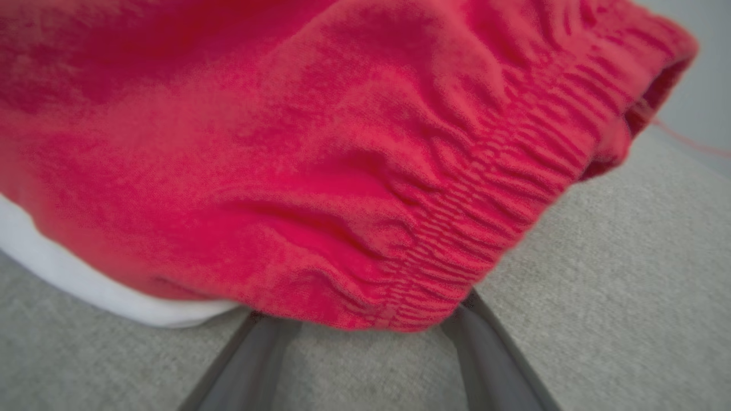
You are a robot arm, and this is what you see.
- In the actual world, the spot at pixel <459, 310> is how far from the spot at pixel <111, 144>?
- Estimated: 0.125 m.
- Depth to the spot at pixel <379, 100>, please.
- Looks like 0.067 m.
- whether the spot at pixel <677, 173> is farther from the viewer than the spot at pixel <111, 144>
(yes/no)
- yes
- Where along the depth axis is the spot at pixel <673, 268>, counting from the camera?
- The spot at pixel <673, 268> sits about 0.122 m away.
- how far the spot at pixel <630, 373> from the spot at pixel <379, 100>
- I get 0.121 m.
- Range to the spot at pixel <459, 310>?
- Estimated at 0.078 m.
